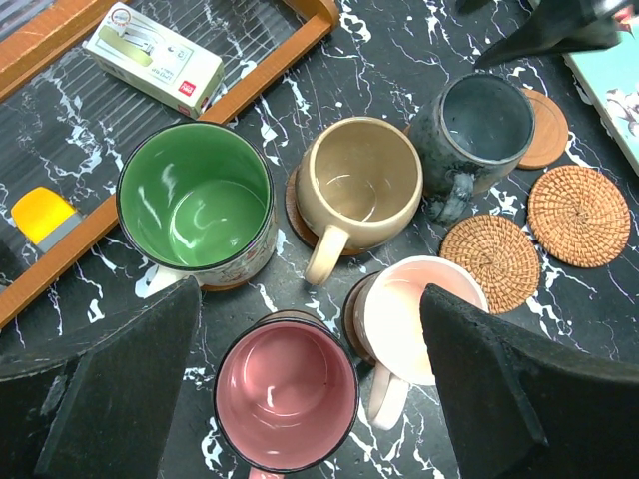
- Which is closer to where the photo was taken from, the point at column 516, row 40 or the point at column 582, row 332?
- The point at column 516, row 40
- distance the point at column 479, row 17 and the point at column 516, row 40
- Approximately 276 mm
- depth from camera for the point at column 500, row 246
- Approximately 378 mm
